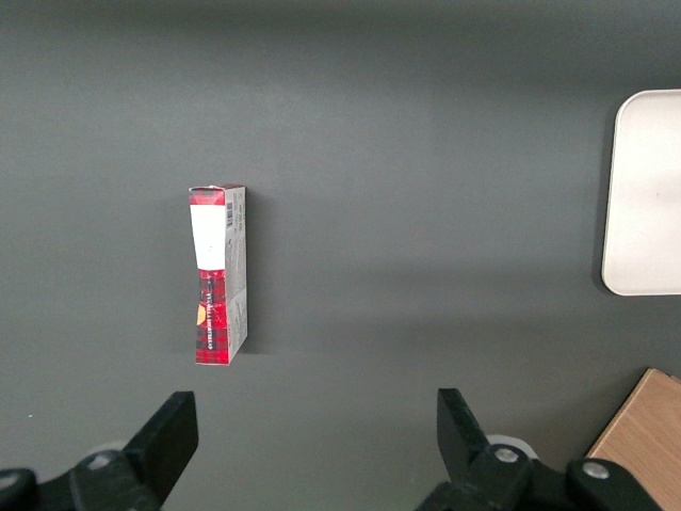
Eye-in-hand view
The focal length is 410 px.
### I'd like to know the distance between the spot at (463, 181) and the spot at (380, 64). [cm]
Around 17.5 centimeters.

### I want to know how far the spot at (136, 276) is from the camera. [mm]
It's about 542 millimeters away.

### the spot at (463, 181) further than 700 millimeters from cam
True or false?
false

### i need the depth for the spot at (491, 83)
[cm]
Close to 50.3 centimeters.

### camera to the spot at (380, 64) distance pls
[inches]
That's 19.6 inches.

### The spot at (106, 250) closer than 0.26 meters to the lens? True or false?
false

